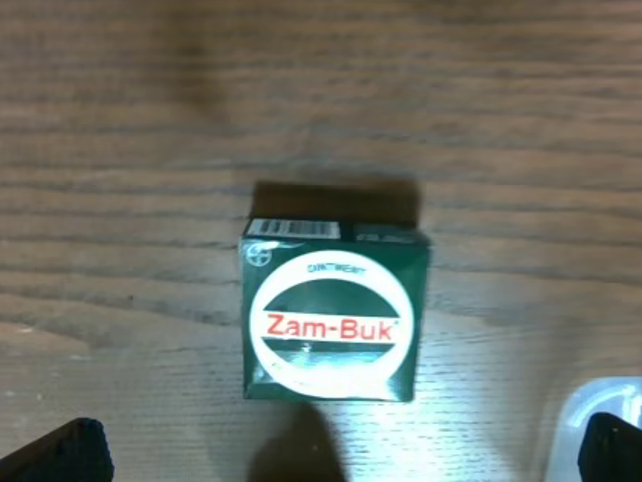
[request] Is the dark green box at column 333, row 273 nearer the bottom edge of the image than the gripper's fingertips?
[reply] no
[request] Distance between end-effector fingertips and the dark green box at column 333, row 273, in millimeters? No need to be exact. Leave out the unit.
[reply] 74
